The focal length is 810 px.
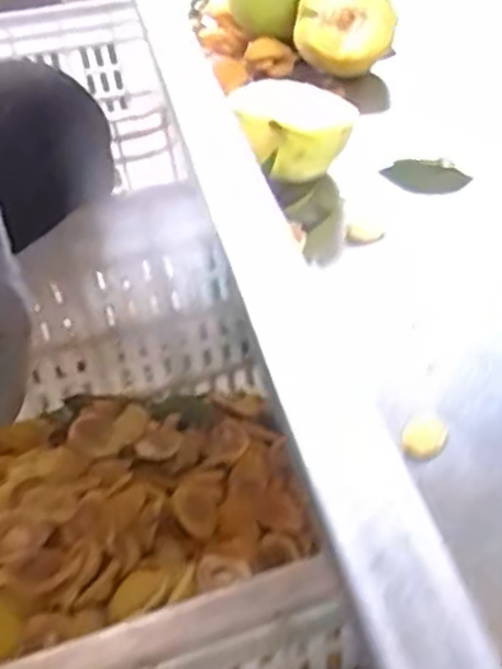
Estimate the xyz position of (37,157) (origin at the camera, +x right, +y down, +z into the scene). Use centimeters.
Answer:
(-15.0, -12.5, 57.0)

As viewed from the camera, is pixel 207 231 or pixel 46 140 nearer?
pixel 46 140

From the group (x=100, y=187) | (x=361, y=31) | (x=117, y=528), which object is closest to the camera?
(x=361, y=31)

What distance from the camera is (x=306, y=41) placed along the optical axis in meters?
0.42

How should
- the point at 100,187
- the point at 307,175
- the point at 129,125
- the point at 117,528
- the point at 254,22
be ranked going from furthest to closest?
the point at 129,125 > the point at 100,187 > the point at 117,528 > the point at 254,22 > the point at 307,175

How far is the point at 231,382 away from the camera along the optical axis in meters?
0.73

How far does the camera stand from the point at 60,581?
1.615 ft

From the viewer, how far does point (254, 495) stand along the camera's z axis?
0.59 m

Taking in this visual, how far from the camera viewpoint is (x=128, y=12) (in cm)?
91.8

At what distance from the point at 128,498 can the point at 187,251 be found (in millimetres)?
196

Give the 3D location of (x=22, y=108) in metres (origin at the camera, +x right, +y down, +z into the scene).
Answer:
(-0.156, -0.155, 0.551)

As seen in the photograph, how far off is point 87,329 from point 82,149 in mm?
148

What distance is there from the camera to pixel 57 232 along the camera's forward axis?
605mm

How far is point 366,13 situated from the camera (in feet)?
1.38

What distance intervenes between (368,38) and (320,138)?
0.11 m

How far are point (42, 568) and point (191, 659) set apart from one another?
0.16 metres

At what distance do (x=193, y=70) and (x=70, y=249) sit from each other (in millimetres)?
290

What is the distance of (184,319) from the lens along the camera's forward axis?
66.9 centimetres

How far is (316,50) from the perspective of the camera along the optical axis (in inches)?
16.46

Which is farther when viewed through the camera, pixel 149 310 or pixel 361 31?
pixel 149 310

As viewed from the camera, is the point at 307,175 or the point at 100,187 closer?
the point at 307,175

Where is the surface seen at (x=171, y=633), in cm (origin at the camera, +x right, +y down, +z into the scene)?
(-3.2, 12.1, 34.7)

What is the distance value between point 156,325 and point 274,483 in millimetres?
164
